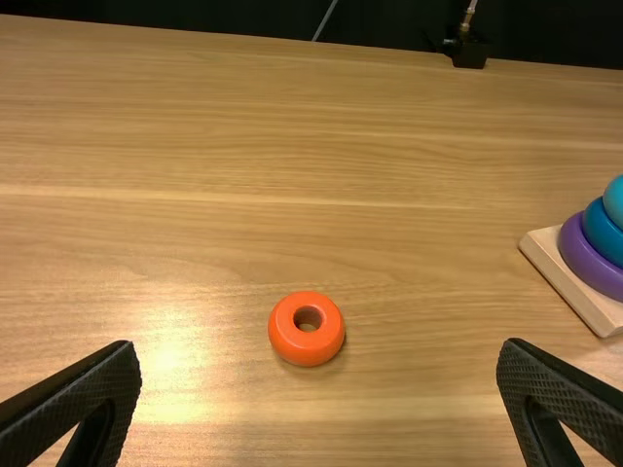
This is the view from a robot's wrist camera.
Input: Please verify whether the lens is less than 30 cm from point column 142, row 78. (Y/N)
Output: N
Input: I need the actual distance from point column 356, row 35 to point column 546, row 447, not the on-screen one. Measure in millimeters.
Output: 620 mm
